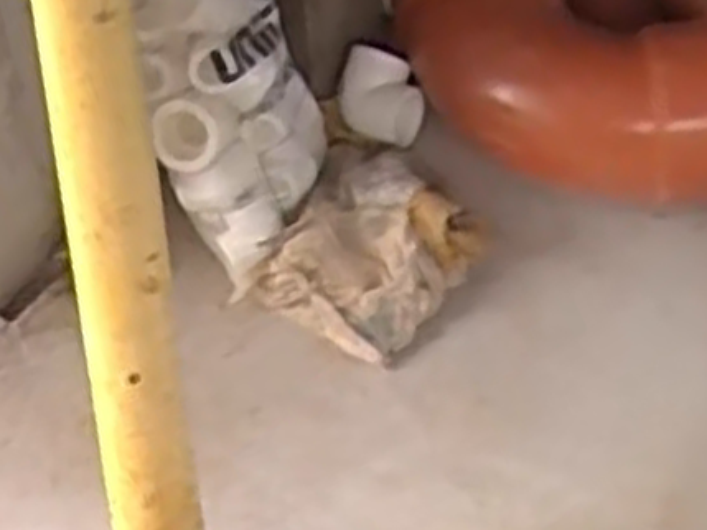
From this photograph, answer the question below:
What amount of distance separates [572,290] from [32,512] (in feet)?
1.142

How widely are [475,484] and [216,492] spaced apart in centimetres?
14.4

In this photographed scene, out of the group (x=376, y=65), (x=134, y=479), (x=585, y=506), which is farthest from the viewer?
(x=376, y=65)

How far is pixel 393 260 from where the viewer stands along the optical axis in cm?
75.5

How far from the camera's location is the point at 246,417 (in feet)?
2.346

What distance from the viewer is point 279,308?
755 mm

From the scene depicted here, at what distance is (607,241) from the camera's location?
79.1 centimetres

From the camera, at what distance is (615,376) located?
28.53 inches

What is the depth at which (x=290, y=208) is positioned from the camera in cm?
76.0

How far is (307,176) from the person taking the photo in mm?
780

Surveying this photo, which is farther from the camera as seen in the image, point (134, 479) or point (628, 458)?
point (628, 458)

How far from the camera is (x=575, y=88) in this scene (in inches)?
29.81

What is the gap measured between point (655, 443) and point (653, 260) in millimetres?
132

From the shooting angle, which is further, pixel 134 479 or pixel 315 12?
pixel 315 12

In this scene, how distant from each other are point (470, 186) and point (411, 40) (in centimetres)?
10.5

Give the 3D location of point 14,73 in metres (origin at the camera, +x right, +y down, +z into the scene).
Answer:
(-0.193, -0.109, 0.698)

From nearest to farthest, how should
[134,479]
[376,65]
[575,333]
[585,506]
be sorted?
[134,479] → [585,506] → [575,333] → [376,65]

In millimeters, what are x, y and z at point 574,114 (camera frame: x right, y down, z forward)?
(134, -92, 762)

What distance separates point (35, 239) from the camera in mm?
772

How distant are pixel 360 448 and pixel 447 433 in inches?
2.01

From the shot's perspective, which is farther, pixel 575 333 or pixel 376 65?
pixel 376 65

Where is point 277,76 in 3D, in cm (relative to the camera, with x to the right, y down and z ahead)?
(-4.5, -11.3, 74.0)

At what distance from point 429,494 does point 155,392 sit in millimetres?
237
